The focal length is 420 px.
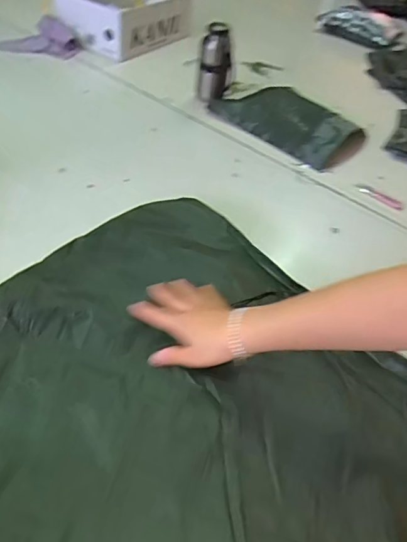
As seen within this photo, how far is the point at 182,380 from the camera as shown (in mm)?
481

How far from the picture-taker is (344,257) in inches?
31.20

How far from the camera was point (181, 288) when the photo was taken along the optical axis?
1.813 feet

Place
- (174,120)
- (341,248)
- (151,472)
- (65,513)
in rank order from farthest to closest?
1. (174,120)
2. (341,248)
3. (151,472)
4. (65,513)

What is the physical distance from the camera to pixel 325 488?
43.5 centimetres

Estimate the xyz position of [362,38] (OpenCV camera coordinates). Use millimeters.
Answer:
(569, -831, 1497)

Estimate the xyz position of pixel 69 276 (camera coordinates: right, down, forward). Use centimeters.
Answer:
(-17.4, 0.8, 54.4)

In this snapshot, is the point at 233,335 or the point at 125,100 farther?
the point at 125,100

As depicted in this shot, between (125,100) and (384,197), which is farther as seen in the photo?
(125,100)

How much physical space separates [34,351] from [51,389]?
0.164 feet

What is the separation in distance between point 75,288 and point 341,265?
1.643 ft

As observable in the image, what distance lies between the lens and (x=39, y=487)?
0.40 meters

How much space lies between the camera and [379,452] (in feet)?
1.53

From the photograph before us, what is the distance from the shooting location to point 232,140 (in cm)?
89.1

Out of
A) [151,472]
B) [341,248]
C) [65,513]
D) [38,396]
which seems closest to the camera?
[65,513]

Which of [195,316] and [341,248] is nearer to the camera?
[195,316]

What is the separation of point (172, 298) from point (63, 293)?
0.455 ft

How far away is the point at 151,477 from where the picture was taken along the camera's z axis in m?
0.41

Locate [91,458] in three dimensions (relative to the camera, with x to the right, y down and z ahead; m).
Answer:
(-0.113, 0.189, 0.422)

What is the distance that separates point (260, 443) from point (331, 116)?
2.393 feet

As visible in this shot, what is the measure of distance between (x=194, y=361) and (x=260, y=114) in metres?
0.66

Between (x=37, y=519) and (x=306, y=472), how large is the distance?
0.874 ft

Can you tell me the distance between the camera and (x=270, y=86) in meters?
1.12
